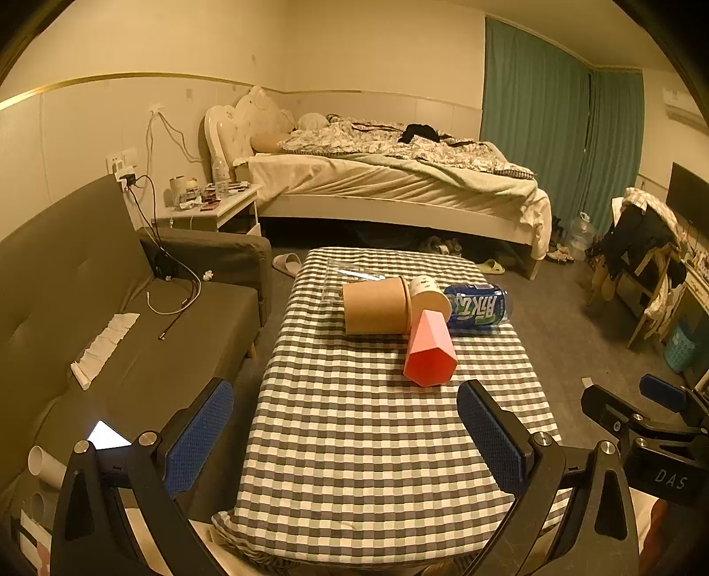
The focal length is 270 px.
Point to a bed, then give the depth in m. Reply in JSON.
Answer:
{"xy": [399, 186], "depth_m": 1.369}

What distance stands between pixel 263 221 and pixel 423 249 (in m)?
1.072

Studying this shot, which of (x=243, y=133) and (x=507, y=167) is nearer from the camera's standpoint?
(x=507, y=167)

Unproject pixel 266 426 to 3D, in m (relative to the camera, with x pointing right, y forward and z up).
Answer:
(-0.089, 0.279, -0.139)

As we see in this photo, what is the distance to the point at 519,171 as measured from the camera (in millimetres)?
1218

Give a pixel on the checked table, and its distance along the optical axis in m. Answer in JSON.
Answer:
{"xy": [355, 443], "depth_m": 0.270}

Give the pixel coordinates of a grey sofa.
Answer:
(89, 310)

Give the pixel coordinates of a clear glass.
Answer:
(341,277)

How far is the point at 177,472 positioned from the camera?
0.061 m

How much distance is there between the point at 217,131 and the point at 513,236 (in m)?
1.869

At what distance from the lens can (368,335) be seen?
1.330ft

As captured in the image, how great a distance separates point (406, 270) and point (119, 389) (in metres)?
0.754

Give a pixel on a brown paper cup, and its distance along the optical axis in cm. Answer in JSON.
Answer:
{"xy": [375, 308], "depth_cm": 35.7}

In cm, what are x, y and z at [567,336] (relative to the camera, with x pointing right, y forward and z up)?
(124.4, 113.4, -18.2)

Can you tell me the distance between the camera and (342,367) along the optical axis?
0.355m

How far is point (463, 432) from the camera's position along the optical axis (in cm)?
27.7

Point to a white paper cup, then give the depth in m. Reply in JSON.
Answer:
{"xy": [429, 296], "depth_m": 0.384}

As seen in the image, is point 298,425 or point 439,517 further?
point 298,425

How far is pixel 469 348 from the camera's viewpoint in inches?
15.16

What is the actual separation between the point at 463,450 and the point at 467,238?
174.2cm

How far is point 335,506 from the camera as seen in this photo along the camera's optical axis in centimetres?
21.2

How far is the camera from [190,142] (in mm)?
1132

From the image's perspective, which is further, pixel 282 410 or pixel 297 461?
pixel 282 410
